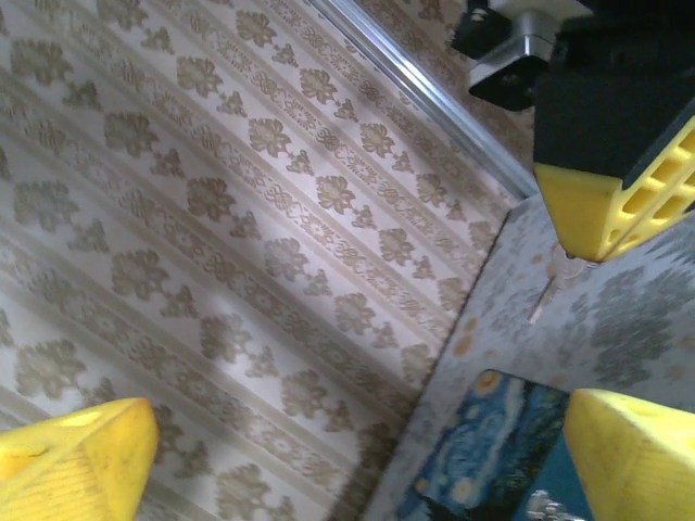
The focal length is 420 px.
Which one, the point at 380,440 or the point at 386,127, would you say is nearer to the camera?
the point at 380,440

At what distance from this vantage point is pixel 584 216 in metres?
0.146

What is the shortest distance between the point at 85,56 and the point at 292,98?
296 millimetres

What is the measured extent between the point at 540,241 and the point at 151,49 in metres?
0.659

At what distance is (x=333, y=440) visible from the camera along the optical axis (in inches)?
23.35

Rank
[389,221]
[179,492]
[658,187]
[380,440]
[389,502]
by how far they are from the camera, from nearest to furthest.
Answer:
[658,187]
[179,492]
[389,502]
[380,440]
[389,221]

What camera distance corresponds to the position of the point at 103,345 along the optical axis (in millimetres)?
508

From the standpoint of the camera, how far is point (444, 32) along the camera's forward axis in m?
0.703

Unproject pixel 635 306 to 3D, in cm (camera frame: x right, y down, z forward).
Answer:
(29.8, 4.8, 43.8)

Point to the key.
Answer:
[546,291]

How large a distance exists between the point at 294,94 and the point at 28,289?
0.470 meters

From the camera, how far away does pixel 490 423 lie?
0.385 meters

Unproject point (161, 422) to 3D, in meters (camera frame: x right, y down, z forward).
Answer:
(-0.233, 0.198, 0.514)

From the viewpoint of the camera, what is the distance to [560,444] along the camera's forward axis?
318mm

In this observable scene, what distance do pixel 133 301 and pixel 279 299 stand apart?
0.190 meters

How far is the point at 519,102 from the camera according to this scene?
222mm

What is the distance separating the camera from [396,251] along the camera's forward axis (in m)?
0.714

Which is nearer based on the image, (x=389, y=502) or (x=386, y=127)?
(x=389, y=502)
